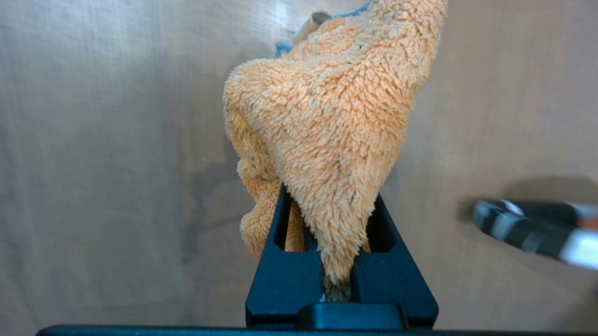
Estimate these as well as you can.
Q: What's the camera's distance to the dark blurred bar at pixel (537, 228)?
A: 0.280 meters
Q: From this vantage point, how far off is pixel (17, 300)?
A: 0.296 meters
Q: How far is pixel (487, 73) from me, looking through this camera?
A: 0.300 meters
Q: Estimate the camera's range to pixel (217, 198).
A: 0.296 meters
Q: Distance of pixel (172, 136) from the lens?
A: 0.272 meters
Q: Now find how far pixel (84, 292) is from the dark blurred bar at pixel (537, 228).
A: 0.449 meters
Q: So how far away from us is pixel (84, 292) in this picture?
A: 0.306 meters
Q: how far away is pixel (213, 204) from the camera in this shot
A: 0.297 meters
